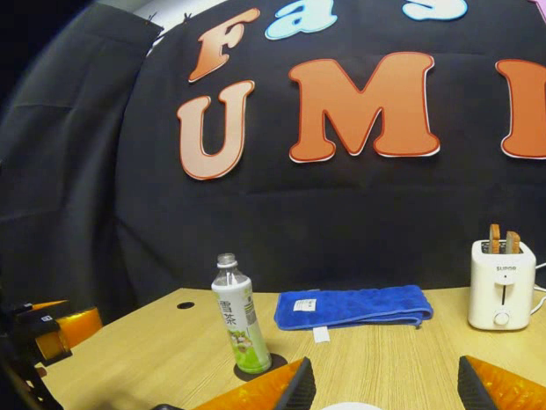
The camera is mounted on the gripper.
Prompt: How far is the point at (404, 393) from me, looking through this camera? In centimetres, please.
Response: 25.9cm

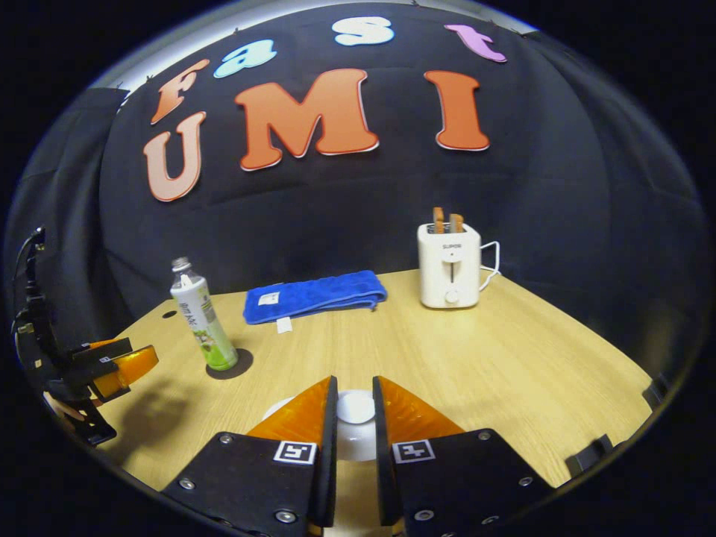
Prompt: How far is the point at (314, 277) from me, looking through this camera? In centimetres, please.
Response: 74.6cm

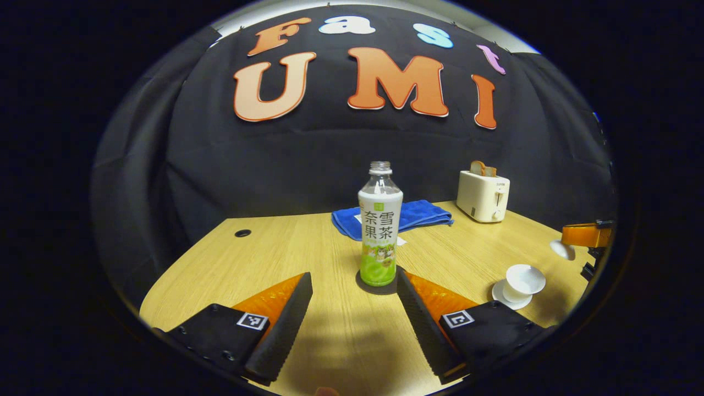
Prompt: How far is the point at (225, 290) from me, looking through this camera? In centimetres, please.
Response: 21.6cm

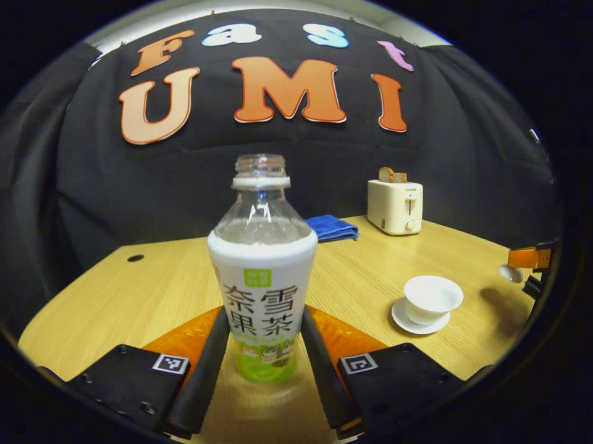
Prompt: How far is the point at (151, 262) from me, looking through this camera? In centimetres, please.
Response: 40.8cm

